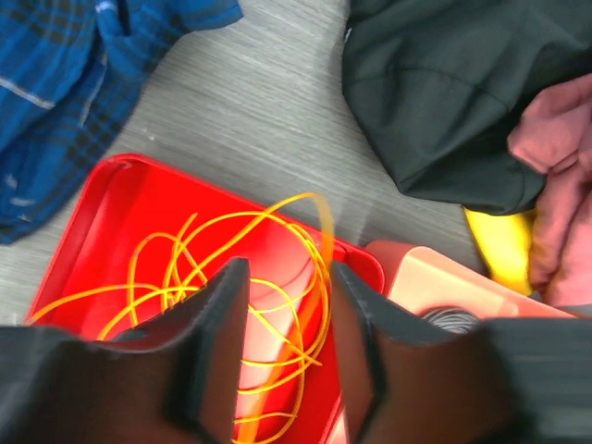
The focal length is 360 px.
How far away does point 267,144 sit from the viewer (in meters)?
0.265

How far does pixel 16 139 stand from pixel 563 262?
0.376 metres

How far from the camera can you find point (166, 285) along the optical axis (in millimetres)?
247

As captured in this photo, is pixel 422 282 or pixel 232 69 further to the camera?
pixel 422 282

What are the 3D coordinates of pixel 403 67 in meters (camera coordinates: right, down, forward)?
(0.066, -0.097, 0.224)

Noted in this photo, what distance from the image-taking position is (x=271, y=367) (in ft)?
0.900

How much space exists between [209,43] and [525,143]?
224 millimetres

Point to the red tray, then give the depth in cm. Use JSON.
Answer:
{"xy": [92, 194], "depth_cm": 20.3}

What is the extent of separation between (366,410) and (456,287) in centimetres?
28.2

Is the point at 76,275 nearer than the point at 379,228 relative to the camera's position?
Yes

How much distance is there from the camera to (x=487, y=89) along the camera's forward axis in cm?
22.0

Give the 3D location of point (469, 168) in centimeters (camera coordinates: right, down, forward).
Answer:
(11.8, -3.8, 24.6)

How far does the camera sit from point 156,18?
176 millimetres

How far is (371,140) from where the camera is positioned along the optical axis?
0.244 metres

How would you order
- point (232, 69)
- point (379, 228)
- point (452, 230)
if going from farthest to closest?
point (452, 230), point (379, 228), point (232, 69)

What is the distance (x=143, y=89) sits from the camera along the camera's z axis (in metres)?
0.238

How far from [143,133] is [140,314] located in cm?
12.1

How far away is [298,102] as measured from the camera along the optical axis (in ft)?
0.883
